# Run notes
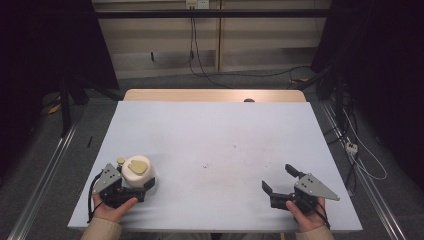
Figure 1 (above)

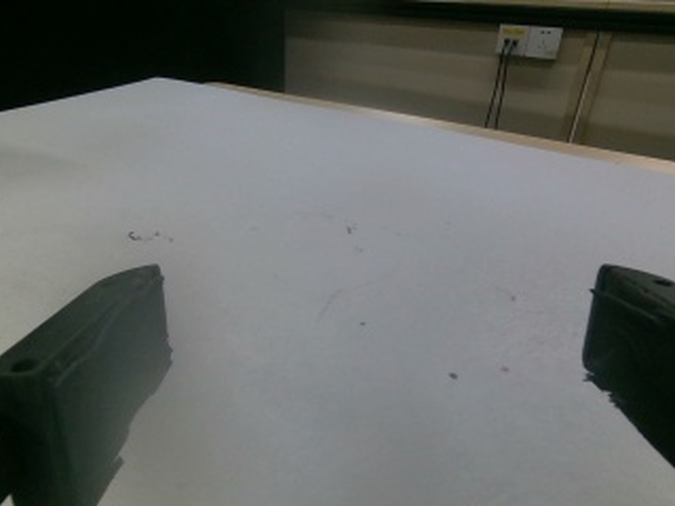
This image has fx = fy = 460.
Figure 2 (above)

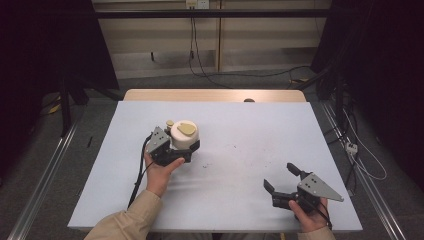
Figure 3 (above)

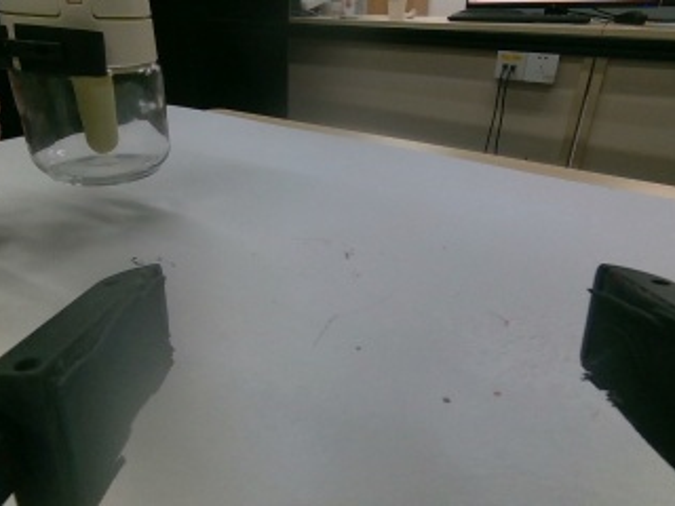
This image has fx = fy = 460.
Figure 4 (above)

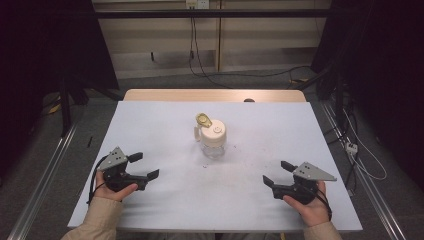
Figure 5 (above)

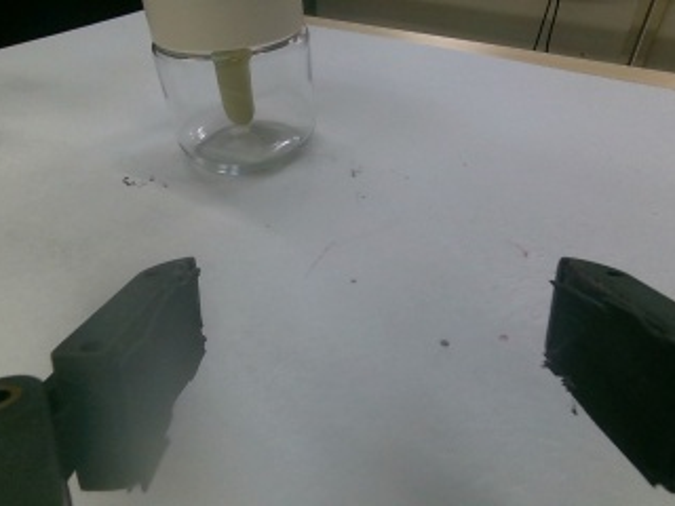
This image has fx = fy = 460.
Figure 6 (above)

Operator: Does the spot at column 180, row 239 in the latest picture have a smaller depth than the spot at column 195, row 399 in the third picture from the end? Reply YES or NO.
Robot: NO.
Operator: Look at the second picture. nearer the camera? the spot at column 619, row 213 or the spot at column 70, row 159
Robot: spot at column 619, row 213
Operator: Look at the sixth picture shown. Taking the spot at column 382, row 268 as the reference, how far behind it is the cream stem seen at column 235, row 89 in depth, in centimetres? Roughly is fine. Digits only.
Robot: 3
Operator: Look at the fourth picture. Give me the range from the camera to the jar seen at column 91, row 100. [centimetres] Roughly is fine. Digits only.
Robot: 26
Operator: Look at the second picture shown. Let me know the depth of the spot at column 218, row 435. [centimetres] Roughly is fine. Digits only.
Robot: 16
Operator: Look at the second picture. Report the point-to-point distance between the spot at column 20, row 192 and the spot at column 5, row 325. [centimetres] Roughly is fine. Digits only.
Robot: 16
